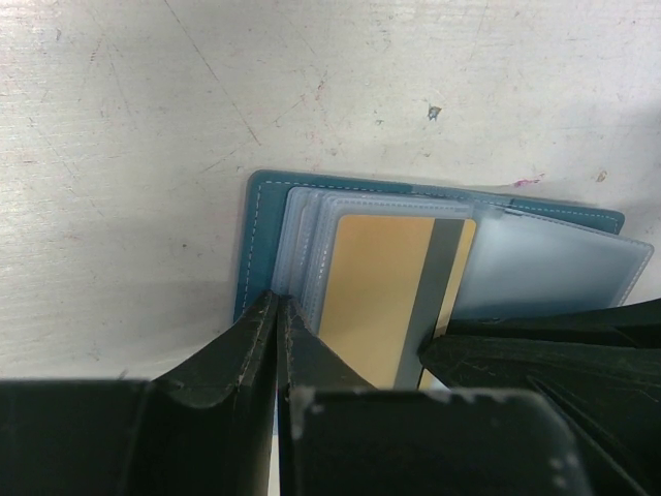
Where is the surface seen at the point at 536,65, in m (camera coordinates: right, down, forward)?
(0.072, -0.064, 0.162)

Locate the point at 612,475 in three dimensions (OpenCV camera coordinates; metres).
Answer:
(0.086, 0.070, 0.142)

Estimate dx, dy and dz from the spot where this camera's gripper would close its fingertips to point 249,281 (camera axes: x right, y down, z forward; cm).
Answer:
(-1.0, -0.7, 0.3)

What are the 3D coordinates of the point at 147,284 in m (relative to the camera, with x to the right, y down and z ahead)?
(-0.059, 0.012, 0.138)

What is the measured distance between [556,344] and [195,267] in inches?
4.89

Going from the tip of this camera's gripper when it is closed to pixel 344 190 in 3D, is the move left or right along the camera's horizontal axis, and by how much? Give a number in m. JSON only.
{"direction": "right", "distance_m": 0.022}

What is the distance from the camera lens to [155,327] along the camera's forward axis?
0.477 ft

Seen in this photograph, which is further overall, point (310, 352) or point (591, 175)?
point (591, 175)

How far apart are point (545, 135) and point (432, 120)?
53 mm

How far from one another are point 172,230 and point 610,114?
0.572 ft

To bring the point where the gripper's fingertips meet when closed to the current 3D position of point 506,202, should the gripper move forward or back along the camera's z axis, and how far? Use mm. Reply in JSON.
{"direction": "forward", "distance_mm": 33}

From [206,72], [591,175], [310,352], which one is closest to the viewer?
[310,352]

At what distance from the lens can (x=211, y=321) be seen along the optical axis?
15.3 centimetres

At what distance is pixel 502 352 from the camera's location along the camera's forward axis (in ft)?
0.524

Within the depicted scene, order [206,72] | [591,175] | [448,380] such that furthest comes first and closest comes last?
[591,175]
[448,380]
[206,72]

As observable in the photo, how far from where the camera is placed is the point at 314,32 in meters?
0.127

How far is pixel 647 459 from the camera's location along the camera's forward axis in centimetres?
13.8

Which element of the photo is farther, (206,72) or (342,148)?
(342,148)

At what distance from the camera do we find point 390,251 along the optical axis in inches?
5.94

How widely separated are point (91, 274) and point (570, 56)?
0.179 metres

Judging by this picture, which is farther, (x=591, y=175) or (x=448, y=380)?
(x=591, y=175)

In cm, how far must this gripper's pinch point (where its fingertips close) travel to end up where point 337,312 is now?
2.1

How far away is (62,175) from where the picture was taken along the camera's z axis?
0.378 feet

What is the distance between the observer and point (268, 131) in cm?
13.3

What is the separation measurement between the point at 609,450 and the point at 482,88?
0.398 feet

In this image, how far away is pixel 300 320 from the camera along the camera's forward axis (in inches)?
4.48

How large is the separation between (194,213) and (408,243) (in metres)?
0.070
